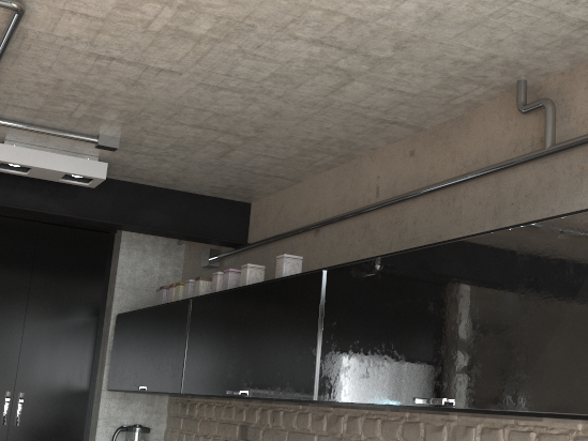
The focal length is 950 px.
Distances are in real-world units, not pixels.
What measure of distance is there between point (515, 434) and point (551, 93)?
96cm

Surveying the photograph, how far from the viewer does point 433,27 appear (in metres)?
2.45

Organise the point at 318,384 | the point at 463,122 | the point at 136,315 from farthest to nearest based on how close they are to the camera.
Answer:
the point at 136,315 → the point at 463,122 → the point at 318,384

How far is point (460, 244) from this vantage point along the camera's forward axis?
233 cm

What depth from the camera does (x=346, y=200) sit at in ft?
12.4

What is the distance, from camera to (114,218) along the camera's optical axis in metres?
4.44

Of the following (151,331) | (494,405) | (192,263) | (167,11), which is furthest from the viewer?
(192,263)

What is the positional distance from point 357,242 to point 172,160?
0.91 metres

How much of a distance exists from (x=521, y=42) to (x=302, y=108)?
0.91 meters

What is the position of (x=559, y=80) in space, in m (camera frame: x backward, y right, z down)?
(-2.68, 0.75, -0.40)

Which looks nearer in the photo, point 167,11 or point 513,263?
point 513,263

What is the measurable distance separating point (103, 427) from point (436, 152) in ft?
9.54

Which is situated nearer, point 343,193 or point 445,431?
point 445,431

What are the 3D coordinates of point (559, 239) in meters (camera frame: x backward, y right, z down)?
(-2.00, 0.56, 0.04)

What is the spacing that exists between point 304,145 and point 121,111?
710 millimetres

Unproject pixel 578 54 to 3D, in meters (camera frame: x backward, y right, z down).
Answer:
(-2.54, 0.77, -0.45)

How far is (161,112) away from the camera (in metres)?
3.37

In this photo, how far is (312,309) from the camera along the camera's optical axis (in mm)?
3033

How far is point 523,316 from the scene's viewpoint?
2072 millimetres

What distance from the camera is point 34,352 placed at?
532 cm

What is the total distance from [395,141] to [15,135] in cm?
155

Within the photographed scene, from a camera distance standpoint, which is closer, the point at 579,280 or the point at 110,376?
the point at 579,280

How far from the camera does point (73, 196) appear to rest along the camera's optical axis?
14.3ft
